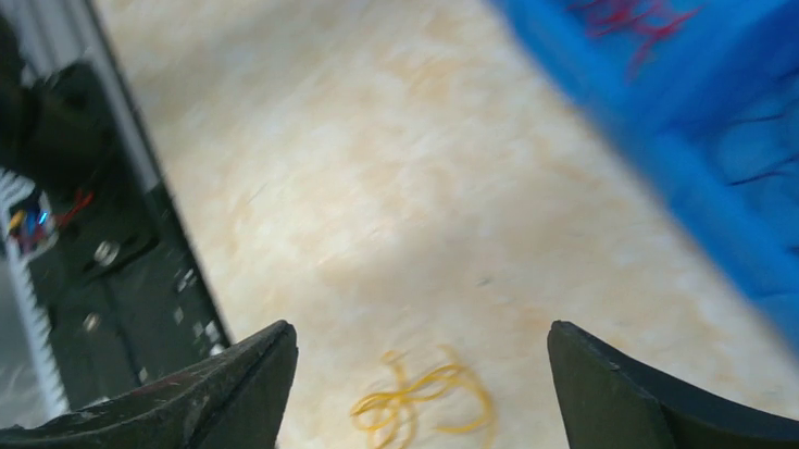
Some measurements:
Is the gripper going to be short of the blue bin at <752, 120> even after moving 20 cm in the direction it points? no
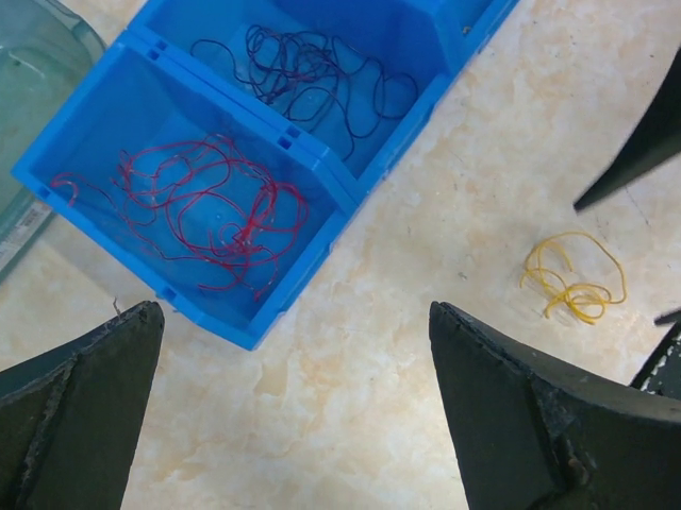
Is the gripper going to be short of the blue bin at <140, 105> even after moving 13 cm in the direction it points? yes
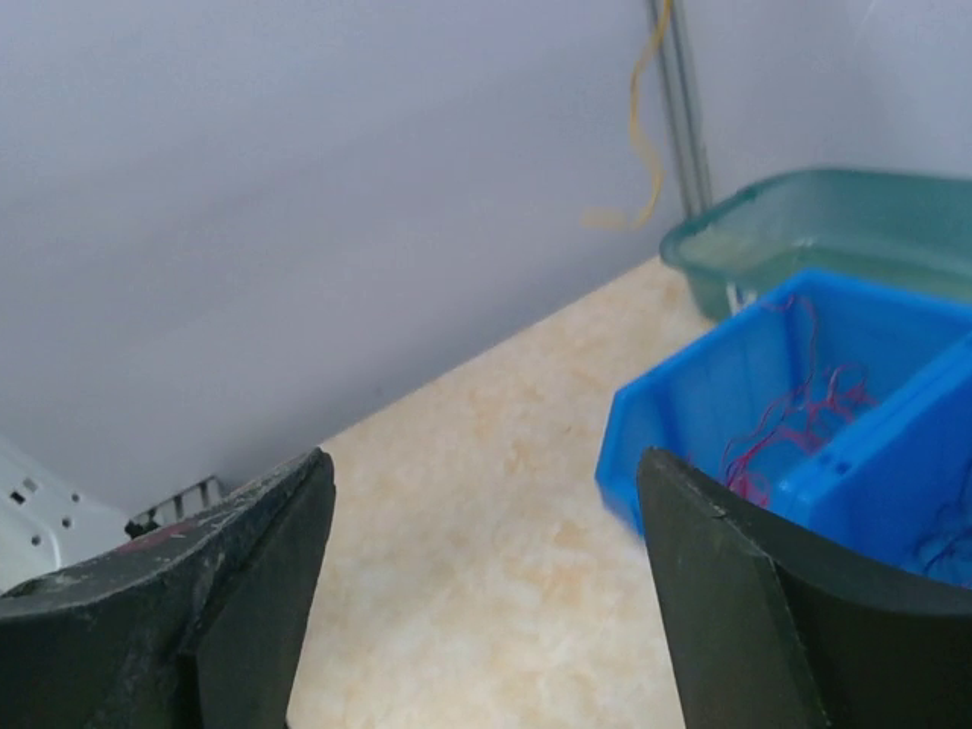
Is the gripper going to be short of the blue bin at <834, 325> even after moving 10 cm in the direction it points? yes
